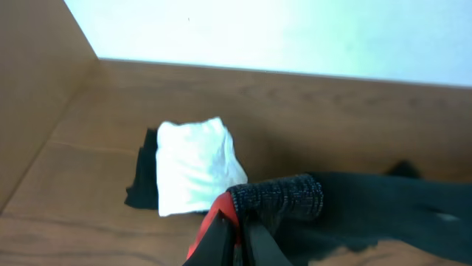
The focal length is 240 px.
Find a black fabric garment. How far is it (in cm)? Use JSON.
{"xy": [141, 199], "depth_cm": 51.5}
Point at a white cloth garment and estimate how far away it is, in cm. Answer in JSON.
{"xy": [199, 169], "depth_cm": 53.3}
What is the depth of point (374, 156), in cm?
64.3
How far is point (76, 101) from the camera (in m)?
0.729
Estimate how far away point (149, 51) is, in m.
0.793
